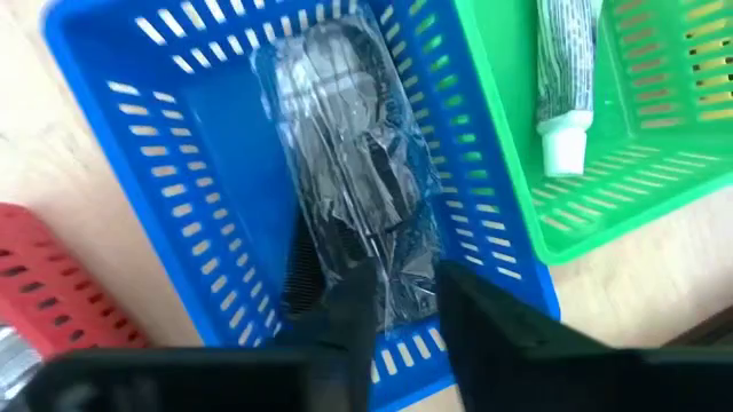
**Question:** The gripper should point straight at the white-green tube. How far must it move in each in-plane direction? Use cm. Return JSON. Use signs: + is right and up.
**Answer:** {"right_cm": 7.6, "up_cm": 5.0}

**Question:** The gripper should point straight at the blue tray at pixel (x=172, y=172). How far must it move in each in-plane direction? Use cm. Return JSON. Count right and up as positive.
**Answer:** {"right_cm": -7.7, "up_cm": 2.3}

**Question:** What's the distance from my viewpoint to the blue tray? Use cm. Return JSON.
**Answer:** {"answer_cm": 12.5}

